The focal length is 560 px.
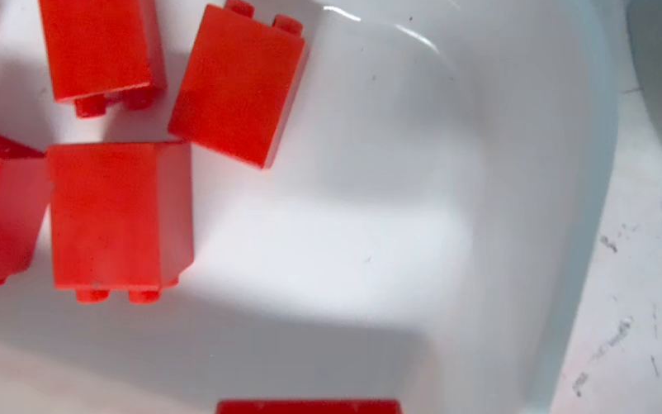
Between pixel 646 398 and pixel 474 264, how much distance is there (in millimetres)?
68

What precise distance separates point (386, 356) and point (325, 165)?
0.06m

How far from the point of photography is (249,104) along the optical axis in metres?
0.16

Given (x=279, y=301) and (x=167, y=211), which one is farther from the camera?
(x=279, y=301)

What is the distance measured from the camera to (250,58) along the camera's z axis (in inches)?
6.40

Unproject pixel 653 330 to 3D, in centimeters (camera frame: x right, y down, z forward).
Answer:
(10.0, 3.6, 18.3)

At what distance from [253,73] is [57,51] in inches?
2.39

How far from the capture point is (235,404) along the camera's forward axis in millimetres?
94

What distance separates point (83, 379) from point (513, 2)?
172mm

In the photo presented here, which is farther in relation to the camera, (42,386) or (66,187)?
(42,386)

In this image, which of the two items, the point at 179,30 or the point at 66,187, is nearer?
the point at 66,187

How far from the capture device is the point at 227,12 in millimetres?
161

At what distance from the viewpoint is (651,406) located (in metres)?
0.18

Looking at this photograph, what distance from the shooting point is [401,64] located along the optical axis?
17.5cm

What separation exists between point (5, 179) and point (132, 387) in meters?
0.08

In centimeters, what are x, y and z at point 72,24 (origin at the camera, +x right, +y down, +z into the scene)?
(-7.9, -5.2, 16.2)

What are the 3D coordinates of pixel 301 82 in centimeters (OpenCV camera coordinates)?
(-1.0, -3.7, 17.8)

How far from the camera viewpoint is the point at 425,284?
0.18 metres

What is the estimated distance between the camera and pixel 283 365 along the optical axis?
0.607 feet

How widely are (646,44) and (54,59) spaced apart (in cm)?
17.7

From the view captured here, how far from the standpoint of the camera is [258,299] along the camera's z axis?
0.18 metres
